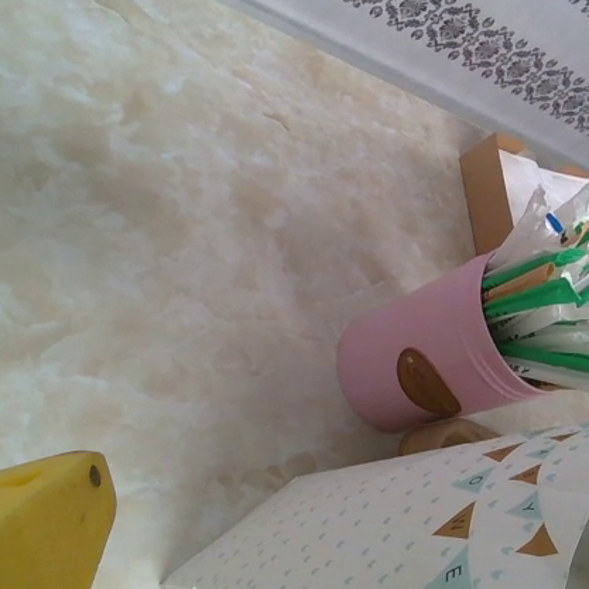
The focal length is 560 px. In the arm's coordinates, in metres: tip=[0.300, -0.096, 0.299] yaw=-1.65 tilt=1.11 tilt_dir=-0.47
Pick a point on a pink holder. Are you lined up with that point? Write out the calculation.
Pink holder: pixel (391, 346)
Spot straight below the gripper: (39, 552)
Gap right in the picture ≈ 0.179 m
Gap up in the picture ≈ 0.141 m
Picture right, in the arm's axes = (cos(yaw), sin(yaw)) = (cos(-1.65), sin(-1.65)) = (-0.079, -0.997)
Picture up, in the arm's axes = (-sin(yaw), cos(yaw)) = (0.997, -0.079)
Move = gap right * picture right + gap up * picture up = 0.179 * (-0.079, -0.997) + 0.141 * (0.997, -0.079) = (0.126, -0.190) m
Target = tip + move = (0.300, -0.096) + (0.126, -0.190) = (0.426, -0.286) m
Distance to move = sqrt(0.126^2 + (-0.190)^2) = 0.228 m
Lined up (within 0.02 m)? 0.228 >= 0.02, so no
